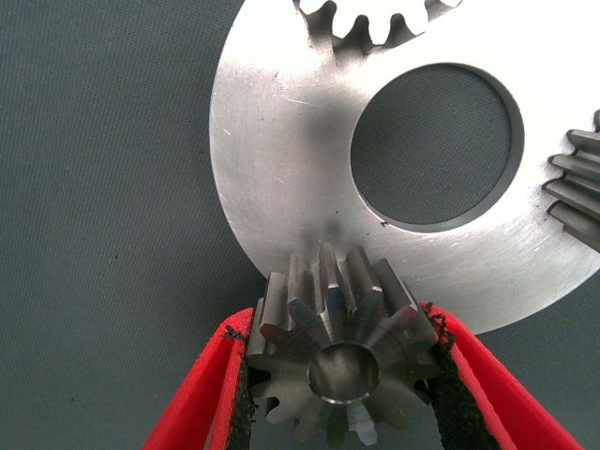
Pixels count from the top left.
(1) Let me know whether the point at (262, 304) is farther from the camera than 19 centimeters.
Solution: Nope
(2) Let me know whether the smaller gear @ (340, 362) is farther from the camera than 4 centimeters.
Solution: Yep
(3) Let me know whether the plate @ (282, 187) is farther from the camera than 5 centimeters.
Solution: Yep
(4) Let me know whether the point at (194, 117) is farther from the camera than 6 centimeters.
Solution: Yep
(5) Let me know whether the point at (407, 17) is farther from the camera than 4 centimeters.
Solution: Yep
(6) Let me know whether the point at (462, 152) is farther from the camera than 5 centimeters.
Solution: Yep
